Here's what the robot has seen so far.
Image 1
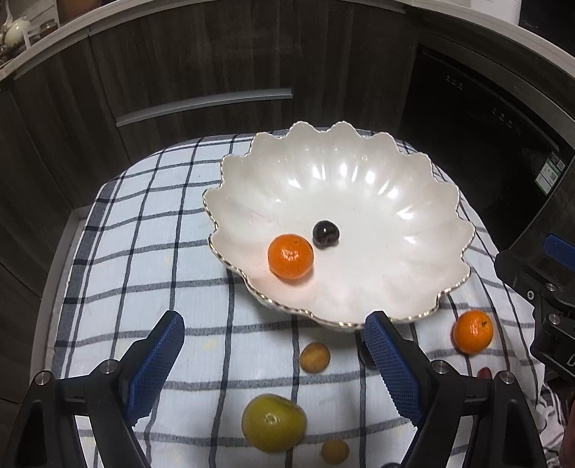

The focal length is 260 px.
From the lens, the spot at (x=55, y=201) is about 725 mm away.
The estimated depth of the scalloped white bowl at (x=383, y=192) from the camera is 328 mm.
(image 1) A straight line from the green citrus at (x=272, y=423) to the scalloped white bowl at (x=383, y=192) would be 296 mm long.
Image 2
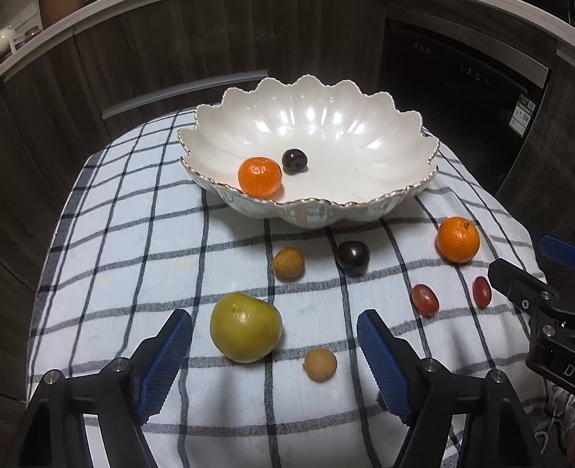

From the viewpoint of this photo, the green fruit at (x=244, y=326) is 146 mm away.
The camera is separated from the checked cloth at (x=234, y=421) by 139 mm.
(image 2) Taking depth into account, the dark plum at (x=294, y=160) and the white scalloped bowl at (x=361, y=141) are 116 mm apart.
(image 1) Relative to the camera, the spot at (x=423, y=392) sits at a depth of 60 mm.
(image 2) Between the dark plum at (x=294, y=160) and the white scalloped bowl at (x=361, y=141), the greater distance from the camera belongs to the white scalloped bowl.
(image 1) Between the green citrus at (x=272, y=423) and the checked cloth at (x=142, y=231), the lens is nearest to the green citrus.
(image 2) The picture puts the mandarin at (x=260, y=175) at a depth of 240 mm.
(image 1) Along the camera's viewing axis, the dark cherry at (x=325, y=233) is 268 mm out.
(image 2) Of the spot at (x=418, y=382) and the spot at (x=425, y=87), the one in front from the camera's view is the spot at (x=418, y=382).
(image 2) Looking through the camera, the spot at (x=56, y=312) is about 177 mm away.
